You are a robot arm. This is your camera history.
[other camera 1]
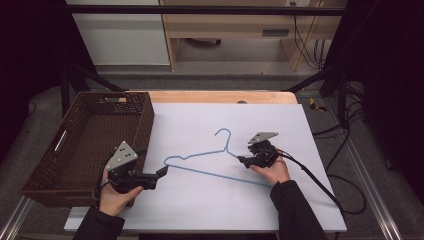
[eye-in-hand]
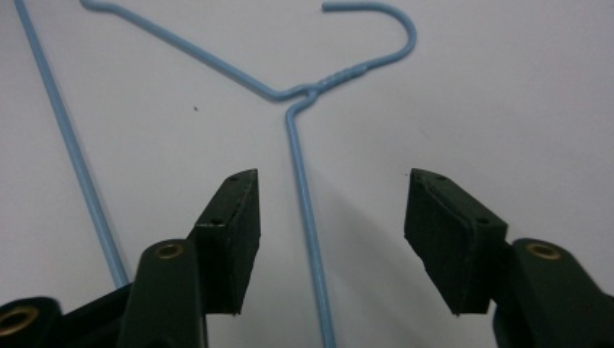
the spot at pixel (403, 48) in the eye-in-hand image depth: 18 cm.
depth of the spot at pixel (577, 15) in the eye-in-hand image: 20 cm.
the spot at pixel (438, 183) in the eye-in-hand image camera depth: 9 cm.
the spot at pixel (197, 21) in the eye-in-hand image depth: 19 cm.
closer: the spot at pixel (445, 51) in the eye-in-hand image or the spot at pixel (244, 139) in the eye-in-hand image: The spot at pixel (244, 139) in the eye-in-hand image.
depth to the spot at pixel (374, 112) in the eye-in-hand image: 16 cm.
